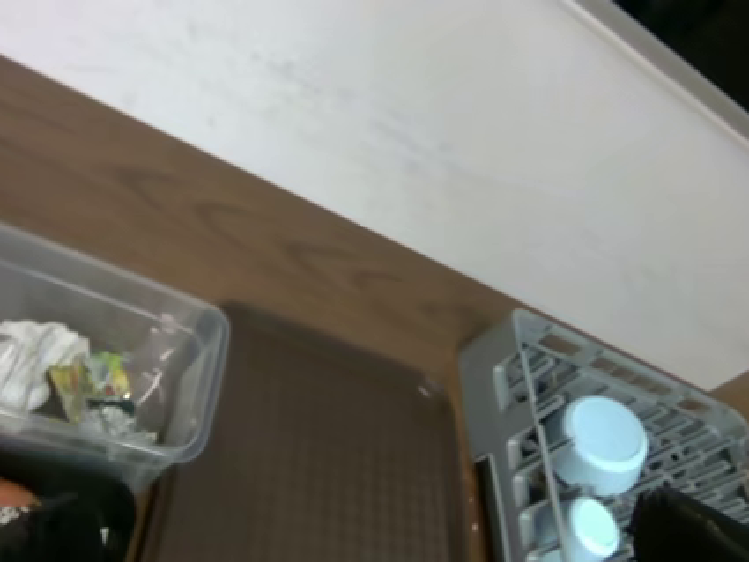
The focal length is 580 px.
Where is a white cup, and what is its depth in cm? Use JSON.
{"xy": [600, 460], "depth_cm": 61.5}
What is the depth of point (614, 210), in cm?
77.6
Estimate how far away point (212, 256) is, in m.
0.615
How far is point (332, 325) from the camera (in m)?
0.650
